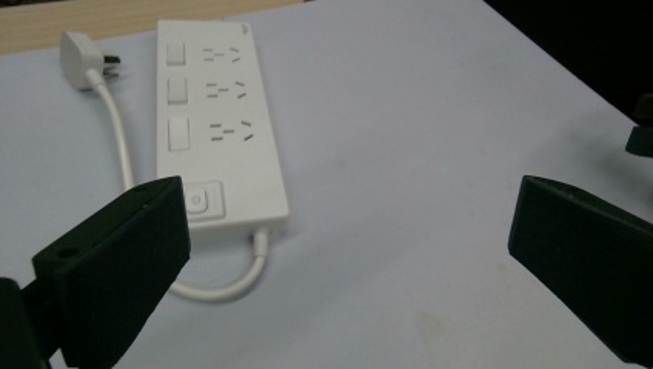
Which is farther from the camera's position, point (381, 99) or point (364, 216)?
point (381, 99)

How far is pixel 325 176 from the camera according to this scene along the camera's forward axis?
26.6 cm

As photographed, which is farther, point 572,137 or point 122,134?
point 572,137

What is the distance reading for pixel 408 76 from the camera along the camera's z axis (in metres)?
0.358

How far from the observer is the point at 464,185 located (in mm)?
292

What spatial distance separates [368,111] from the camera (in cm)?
31.4

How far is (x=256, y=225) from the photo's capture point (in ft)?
0.738

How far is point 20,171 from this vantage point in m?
0.230

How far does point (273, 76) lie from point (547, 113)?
0.313 metres

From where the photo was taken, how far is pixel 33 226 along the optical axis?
213mm

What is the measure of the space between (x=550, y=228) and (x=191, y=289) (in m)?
0.195

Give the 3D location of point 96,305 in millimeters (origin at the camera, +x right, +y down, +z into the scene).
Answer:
(-40, 21, 58)

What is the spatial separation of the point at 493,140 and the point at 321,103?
0.178 meters

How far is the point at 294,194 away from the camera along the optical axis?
259mm

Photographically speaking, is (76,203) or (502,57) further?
(502,57)

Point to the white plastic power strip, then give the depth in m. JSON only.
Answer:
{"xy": [219, 131], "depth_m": 0.251}

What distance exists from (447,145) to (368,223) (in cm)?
12.0

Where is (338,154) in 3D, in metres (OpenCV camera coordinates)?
(0.011, -0.025, 0.279)
